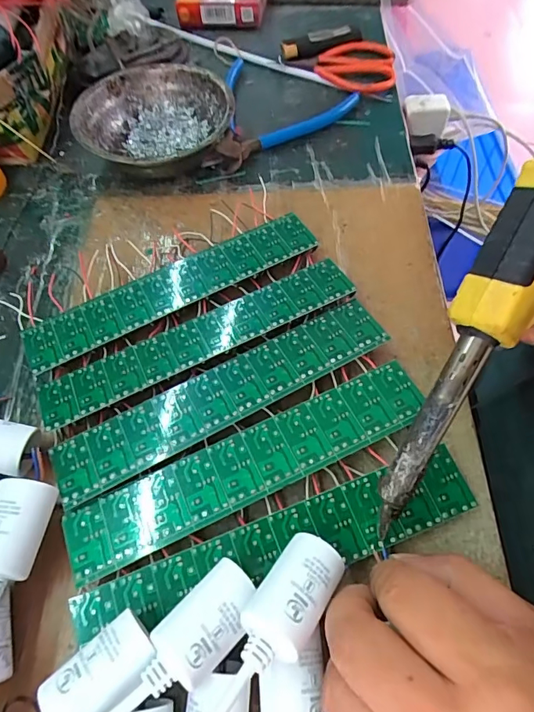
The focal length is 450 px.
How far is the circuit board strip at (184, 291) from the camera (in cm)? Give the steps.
Edge pixels: (25, 355), (305, 226)
Actual size ≈ 21.1 cm
Apparent size = √((305 − 25)² + (355 − 226)²) = 308 px
Depth = focal length × actual size / apparent size = 450 × 21.1 / 308 = 30.8 cm
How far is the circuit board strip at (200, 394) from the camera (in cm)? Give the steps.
Edge pixels: (57, 480), (376, 321)
Actual size ≈ 20.7 cm
Apparent size = √((376 − 57)² + (480 − 321)²) = 356 px
Depth = focal length × actual size / apparent size = 450 × 20.7 / 356 = 26.2 cm
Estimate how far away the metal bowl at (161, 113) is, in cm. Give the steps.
Edge pixels: (69, 115), (233, 115)
Actual size ≈ 13.7 cm
Apparent size = 233 − 69 = 164 px
Depth = focal length × actual size / apparent size = 450 × 13.7 / 164 = 37.6 cm
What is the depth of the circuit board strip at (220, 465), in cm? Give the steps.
Edge pixels: (70, 554), (414, 385)
Actual size ≈ 20.7 cm
Apparent size = √((414 − 70)² + (554 − 385)²) = 383 px
Depth = focal length × actual size / apparent size = 450 × 20.7 / 383 = 24.3 cm
